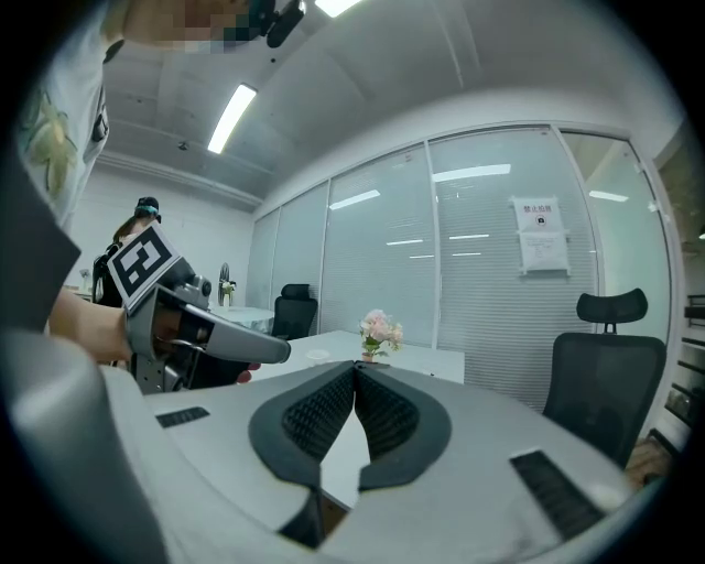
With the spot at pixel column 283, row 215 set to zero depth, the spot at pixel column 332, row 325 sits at -0.84 m.
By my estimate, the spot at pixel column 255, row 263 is 2.86 m from the camera.
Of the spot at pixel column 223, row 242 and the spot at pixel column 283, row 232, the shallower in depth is the spot at pixel column 283, row 232.
